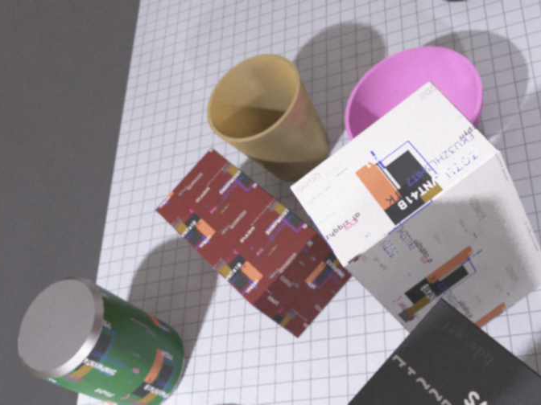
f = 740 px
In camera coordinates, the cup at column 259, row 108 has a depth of 619 mm.
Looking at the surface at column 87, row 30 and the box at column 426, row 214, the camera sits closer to the box at column 426, row 214.
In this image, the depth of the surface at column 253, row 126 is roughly 622 mm.
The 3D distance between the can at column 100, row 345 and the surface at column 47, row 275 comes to 1137 mm.
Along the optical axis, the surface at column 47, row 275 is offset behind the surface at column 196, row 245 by 1042 mm.
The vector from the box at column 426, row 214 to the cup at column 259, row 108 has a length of 280 mm.
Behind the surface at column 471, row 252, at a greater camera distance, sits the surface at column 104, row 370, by 102 mm.
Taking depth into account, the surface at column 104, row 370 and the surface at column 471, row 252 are 264 mm apart.
